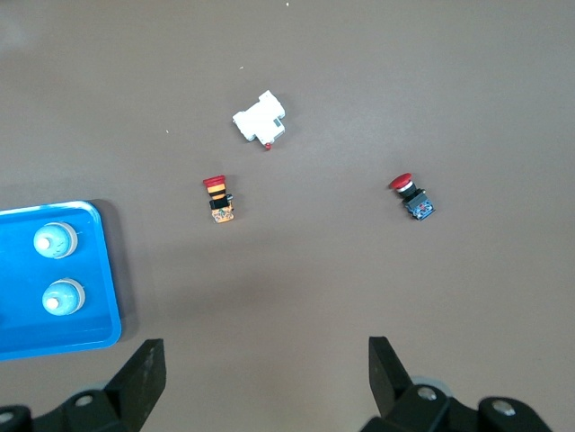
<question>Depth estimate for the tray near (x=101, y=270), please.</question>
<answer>~63 centimeters</answer>
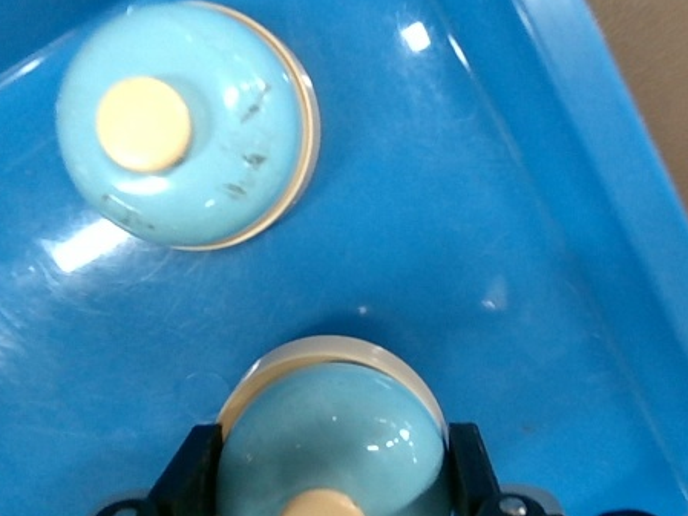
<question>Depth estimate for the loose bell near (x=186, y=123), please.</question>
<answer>~12 centimeters</answer>
